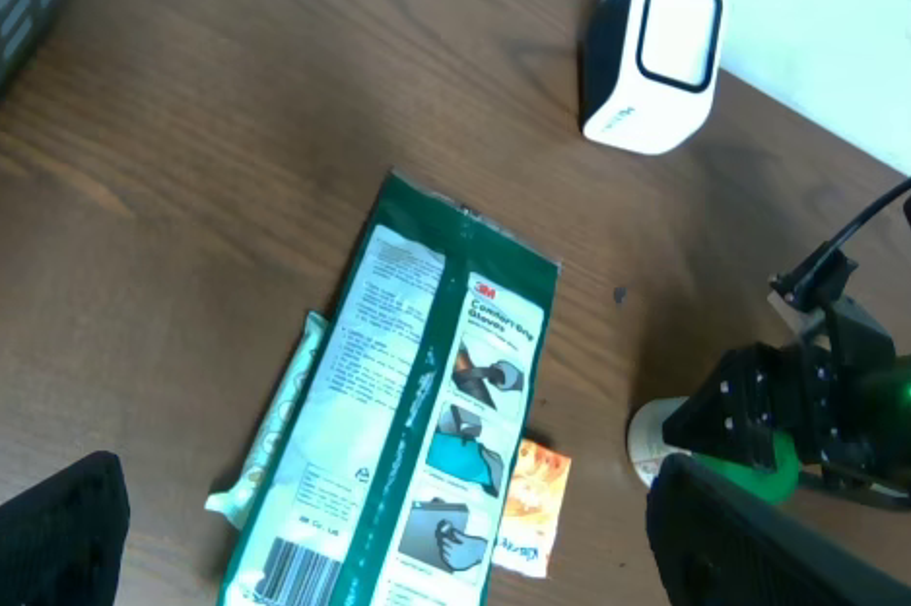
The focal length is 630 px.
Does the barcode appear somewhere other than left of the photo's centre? no
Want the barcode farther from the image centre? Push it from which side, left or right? right
